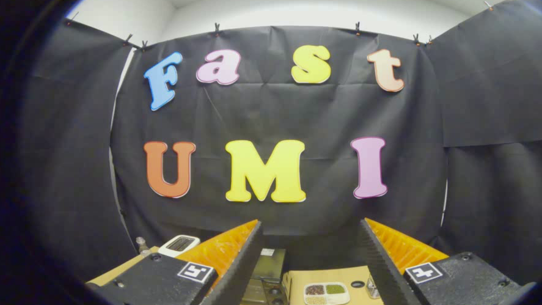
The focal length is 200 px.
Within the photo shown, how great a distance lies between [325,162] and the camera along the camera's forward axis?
80.0 cm

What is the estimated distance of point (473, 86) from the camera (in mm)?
435

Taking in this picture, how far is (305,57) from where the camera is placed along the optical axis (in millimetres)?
837

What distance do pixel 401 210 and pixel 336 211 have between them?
309 millimetres

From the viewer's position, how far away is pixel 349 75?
0.808 m

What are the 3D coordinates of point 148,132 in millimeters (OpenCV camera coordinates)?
(-689, -114, 917)

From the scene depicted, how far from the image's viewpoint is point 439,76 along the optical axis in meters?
0.651

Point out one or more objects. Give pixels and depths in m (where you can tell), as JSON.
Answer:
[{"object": "dark toaster oven", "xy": [268, 284], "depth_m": 0.415}, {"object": "dark grille", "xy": [179, 244], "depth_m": 0.690}, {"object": "small shaker", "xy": [143, 244]}, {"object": "white divided dish", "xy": [327, 293]}]

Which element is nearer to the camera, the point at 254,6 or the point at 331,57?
the point at 331,57

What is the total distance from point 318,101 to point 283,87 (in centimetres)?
17.8

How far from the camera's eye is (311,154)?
2.678ft

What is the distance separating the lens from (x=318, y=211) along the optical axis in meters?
0.778

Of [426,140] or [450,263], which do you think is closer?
[450,263]

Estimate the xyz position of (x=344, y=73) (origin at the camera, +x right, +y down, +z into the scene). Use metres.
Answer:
(0.331, -0.435, 0.814)

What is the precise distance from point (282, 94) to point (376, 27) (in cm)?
74.4

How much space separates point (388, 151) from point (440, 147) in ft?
0.986

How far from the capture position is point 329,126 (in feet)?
2.658

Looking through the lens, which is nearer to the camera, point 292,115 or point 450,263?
point 450,263
